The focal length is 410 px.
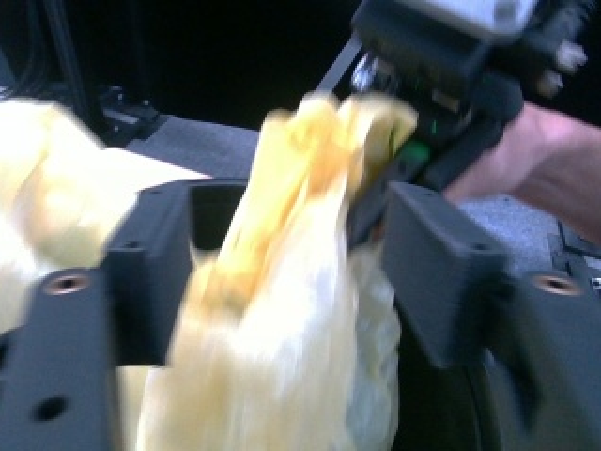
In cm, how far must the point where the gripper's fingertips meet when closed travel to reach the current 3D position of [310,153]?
5.9

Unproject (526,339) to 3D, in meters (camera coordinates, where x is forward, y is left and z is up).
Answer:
(0.069, -0.036, -0.018)

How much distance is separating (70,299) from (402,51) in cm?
14.2

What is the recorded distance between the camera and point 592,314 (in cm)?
7.0

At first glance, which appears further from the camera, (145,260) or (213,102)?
(213,102)

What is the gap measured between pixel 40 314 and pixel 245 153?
1756 millimetres

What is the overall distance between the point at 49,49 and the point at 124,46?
0.330 m

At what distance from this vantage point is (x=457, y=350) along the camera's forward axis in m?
0.087

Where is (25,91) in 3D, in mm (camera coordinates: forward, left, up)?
(1629, 1174, 574)

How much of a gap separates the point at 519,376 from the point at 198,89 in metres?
1.735

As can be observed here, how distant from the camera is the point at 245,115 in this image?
1.606 meters

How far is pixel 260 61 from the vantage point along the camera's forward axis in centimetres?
142.6

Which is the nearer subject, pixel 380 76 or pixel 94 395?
pixel 94 395

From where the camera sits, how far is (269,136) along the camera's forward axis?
0.548 feet

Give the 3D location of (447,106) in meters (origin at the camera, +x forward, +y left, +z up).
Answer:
(0.175, -0.061, 0.050)

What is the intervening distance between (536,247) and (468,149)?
162.2 centimetres

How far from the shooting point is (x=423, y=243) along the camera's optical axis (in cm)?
9.4

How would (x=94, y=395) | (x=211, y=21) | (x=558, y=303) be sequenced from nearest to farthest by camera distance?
(x=94, y=395) → (x=558, y=303) → (x=211, y=21)

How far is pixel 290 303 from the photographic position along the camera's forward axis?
0.133 meters

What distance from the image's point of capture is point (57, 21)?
1.479 m

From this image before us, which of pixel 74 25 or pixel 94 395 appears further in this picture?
pixel 74 25

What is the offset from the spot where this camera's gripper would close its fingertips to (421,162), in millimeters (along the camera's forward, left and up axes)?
(69, -55, 22)

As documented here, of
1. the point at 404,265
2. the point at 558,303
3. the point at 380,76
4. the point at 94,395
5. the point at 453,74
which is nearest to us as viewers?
the point at 94,395

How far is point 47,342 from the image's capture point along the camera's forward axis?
0.058 m

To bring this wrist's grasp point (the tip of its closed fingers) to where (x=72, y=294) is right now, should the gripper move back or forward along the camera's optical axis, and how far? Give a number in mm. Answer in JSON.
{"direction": "back", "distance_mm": 38}

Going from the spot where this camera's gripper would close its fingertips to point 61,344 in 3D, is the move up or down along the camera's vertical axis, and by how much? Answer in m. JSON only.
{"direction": "down", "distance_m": 0.023}

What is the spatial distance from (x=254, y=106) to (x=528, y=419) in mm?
1587
